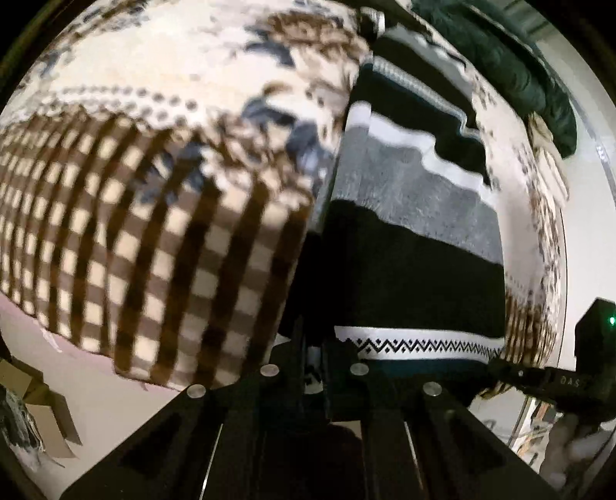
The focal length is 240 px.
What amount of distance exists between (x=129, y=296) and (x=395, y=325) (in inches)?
6.82

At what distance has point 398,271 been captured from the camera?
0.157m

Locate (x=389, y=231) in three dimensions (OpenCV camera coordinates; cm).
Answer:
(5.8, -1.4, 16.3)

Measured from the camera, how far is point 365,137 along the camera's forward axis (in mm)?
170

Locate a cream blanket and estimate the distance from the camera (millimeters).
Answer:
(154, 215), 124 millimeters

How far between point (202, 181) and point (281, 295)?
89mm

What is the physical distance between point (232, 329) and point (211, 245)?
52 millimetres

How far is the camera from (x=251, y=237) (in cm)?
14.3

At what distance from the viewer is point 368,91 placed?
0.591ft

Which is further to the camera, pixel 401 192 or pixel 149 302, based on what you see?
pixel 401 192

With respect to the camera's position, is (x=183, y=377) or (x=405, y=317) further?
(x=405, y=317)

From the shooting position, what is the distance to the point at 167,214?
12.7cm

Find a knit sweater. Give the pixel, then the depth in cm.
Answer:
(416, 215), 17.4 cm

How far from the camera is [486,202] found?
21.5 centimetres

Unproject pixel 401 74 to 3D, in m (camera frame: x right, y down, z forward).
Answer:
(0.102, -0.195, 0.192)

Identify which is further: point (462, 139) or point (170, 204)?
point (462, 139)

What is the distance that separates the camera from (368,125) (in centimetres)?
17.2

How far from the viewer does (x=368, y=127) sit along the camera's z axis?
0.172 m

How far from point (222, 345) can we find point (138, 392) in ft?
0.246

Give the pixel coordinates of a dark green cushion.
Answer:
(520, 69)
